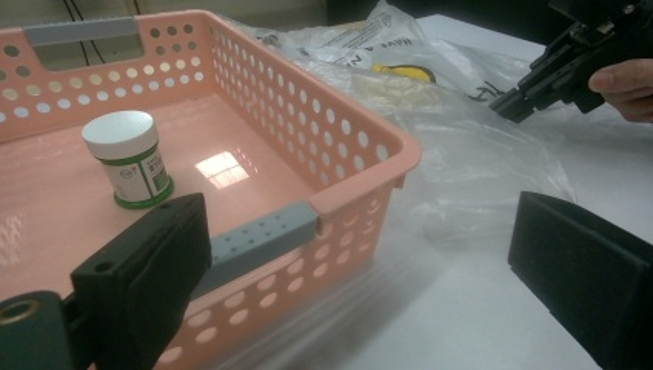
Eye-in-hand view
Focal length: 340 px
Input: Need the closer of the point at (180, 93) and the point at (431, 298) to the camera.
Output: the point at (431, 298)
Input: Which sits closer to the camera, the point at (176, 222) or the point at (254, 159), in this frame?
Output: the point at (176, 222)
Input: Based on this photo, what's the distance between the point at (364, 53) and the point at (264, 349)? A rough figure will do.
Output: 40 cm
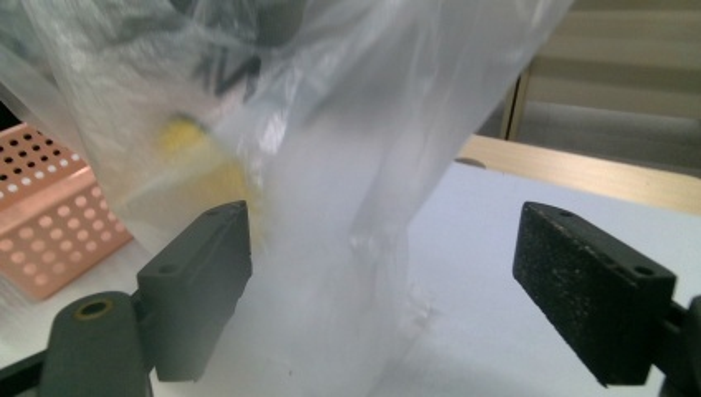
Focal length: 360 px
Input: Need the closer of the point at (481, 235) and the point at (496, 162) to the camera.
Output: the point at (481, 235)
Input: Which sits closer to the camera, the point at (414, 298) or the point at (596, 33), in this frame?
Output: the point at (414, 298)
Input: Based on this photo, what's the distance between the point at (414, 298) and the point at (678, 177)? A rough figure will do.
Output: 35 cm
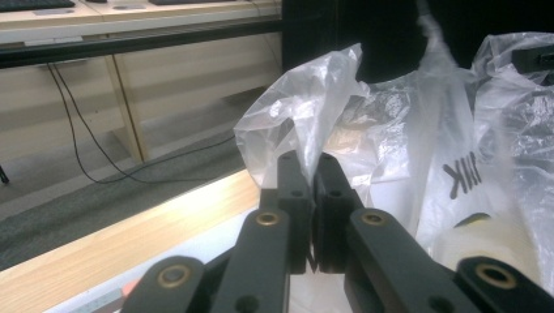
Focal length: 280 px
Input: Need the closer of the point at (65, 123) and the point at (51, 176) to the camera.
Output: the point at (65, 123)
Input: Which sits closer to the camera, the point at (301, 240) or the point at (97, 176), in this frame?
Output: the point at (301, 240)
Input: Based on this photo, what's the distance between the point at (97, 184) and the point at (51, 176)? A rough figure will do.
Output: 24 cm
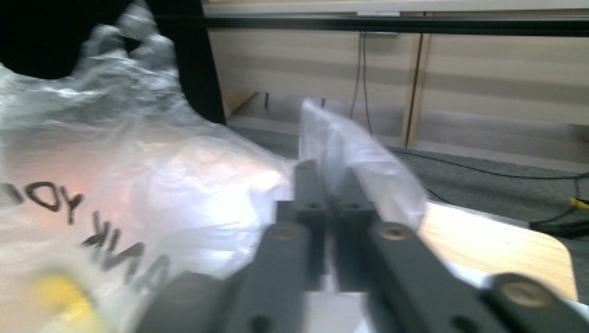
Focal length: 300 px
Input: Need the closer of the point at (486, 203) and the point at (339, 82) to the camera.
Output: the point at (486, 203)
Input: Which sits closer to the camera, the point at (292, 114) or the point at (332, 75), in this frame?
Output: the point at (332, 75)
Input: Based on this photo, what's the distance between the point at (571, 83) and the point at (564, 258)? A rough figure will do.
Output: 115 cm
